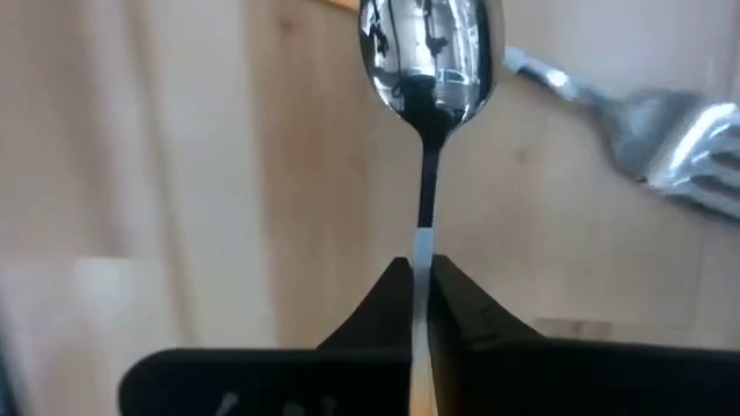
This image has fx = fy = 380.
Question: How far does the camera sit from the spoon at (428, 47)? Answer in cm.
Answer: Its depth is about 8.3 cm.

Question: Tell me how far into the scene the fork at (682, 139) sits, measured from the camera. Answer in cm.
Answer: 9.2 cm, roughly.

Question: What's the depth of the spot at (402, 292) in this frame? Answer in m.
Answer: Somewhere near 0.080 m.

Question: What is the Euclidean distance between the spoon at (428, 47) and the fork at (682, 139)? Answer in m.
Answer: Looks like 0.068 m.

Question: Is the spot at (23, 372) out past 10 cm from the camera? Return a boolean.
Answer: true

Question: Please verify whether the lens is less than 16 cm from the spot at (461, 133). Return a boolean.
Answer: true

